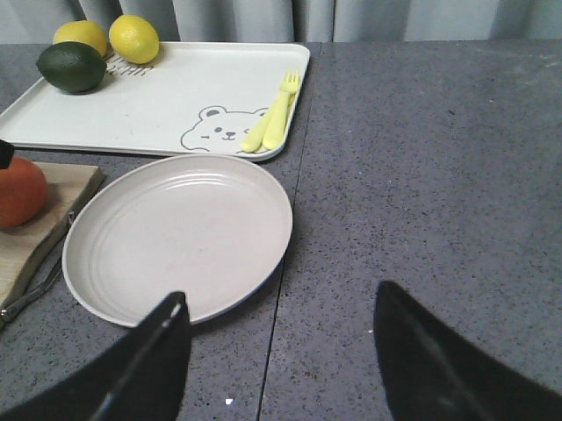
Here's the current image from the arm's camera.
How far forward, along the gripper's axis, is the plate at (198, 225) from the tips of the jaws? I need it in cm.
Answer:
27.4cm
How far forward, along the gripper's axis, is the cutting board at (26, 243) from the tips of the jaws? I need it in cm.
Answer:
26.0cm
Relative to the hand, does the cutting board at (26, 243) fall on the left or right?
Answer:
left
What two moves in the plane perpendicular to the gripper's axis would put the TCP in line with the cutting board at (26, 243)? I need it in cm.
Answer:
left by 23.0cm / down by 10.3cm
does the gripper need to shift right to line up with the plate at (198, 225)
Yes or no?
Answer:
no
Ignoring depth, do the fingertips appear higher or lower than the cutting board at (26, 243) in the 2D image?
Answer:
lower
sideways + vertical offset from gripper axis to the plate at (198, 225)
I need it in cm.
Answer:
left by 7.7cm / down by 9.3cm
